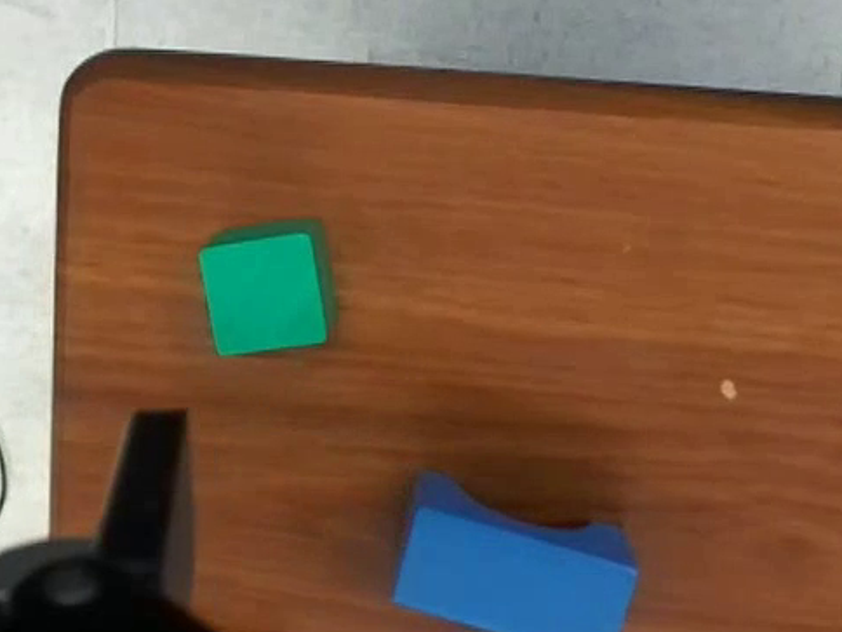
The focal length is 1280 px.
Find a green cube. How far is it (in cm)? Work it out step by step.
Pixel: (267, 277)
Edge pixels: (258, 225), (277, 349)
Apparent size = sqrt((277 - 258)**2 + (349 - 225)**2) = 125 px
Real size ~ 3.1 cm
Depth = focal length * real size / apparent size = 1280 * 3.1 / 125 = 31.7 cm
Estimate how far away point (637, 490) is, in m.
0.363
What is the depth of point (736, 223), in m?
0.345
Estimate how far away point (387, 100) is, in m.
0.350
